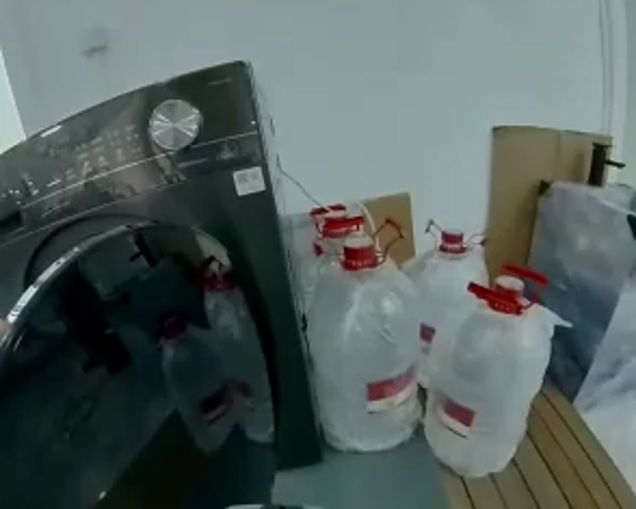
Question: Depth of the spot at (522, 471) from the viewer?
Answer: 701 millimetres

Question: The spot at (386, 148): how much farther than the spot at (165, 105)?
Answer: 798 millimetres

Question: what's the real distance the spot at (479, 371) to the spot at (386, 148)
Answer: 834 millimetres

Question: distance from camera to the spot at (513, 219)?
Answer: 1309 millimetres

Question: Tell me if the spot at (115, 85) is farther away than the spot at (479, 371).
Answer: Yes

